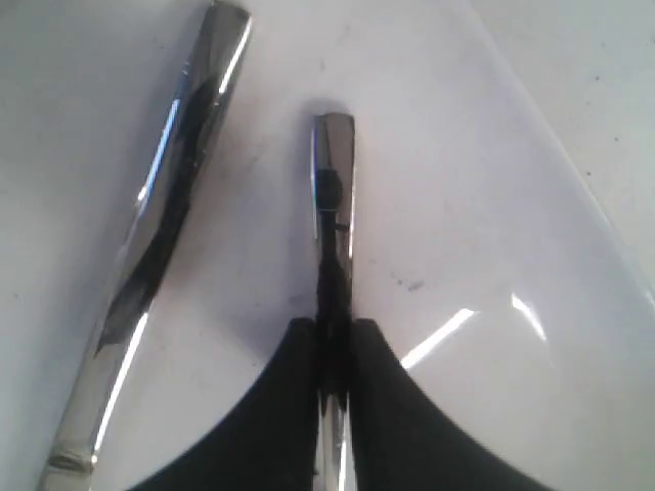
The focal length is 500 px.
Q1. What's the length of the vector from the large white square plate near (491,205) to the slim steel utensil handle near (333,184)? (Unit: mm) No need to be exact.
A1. 37 mm

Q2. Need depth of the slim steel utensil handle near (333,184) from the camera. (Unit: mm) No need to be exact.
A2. 105 mm

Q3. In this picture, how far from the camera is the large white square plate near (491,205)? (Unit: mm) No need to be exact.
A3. 113 mm

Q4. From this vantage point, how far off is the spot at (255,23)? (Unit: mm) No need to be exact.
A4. 101 mm

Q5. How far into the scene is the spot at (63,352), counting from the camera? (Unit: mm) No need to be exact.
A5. 110 mm

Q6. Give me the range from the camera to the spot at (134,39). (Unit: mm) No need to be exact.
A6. 99 mm

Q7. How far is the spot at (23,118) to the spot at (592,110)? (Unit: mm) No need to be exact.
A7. 120 mm

